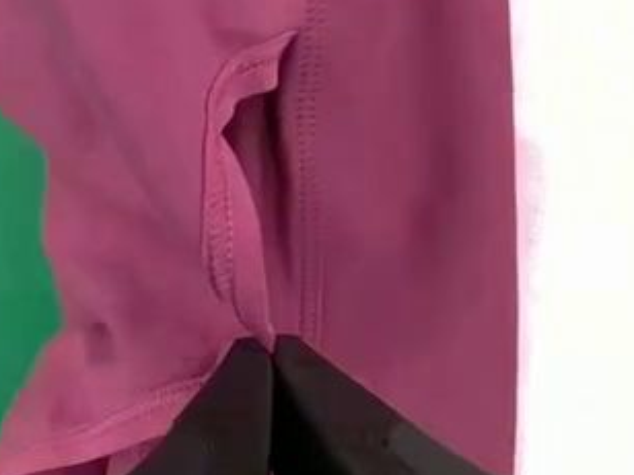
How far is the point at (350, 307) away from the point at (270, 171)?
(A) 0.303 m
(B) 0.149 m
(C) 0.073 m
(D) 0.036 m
D

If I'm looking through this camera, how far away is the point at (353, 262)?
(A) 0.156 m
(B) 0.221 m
A

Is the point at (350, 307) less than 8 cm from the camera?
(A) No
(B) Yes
A

